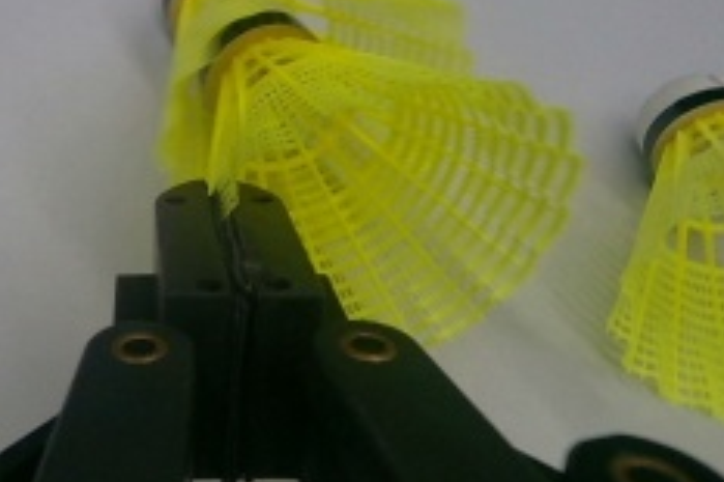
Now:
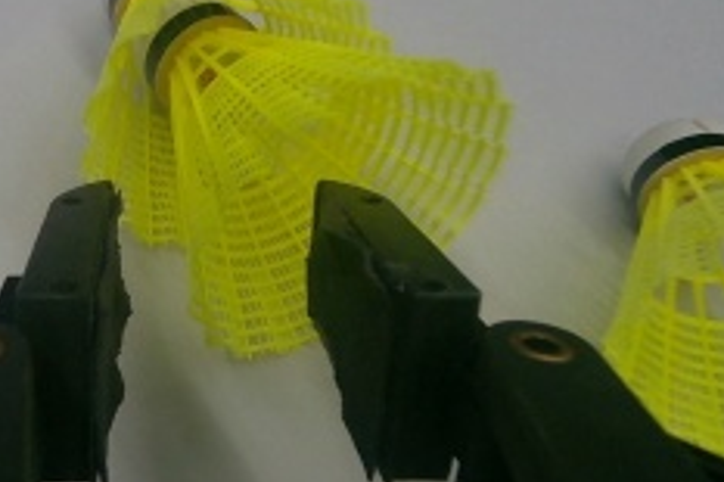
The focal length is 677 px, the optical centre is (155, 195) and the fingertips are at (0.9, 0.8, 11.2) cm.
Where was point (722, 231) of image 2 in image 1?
out of view
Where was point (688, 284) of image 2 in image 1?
[699, 234]
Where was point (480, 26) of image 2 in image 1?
out of view
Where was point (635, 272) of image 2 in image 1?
[648, 223]
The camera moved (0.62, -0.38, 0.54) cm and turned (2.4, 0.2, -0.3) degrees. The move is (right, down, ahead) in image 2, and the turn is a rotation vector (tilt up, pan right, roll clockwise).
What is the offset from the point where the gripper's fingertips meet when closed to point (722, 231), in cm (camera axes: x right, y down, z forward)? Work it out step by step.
Match in image 1: out of view, so can't triangulate
Estimated depth ≈ 12.9 cm
Right of the camera = (x - centre x) · depth / focal length = (722 - 155) · 12.9 / 677 = 10.8 cm
Down from the camera = (y - centre y) · depth / focal length = (231 - 195) · 12.9 / 677 = 0.7 cm
Offset = (right, down, depth) - fingertips = (10.8, 0.7, 12.9) - (0.9, 0.8, 11.2) = (9.9, -0.1, 1.7) cm
Between the fingers? no
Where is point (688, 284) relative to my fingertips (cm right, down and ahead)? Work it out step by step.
Match in image 1: (699, 234)
Lens distortion: small
Corrected for the turn = (699, 234) rotated by (-2.4, -0.2, 0.3) degrees = (697, 265)
Parallax in y = 265 - 284 = -19 px
Pixels from centre = 265 - 195 = 70 px
Depth = (focal length · move down - pixels from centre · move ahead) / parallax = (677 · (-0.38) - 70 · 0.54) / (-19) = (-257.26 - 37.8) / (-19) = -295.06 / (-19) = 15.5 cm
Right of the camera ≈ 12.4 cm
Down from the camera ≈ 2.1 cm
Offset = (right, down, depth) - fingertips = (12.4, 2.1, 15.5) - (0.9, 0.8, 11.2) = (11.5, 1.3, 4.3) cm
Between the fingers? no
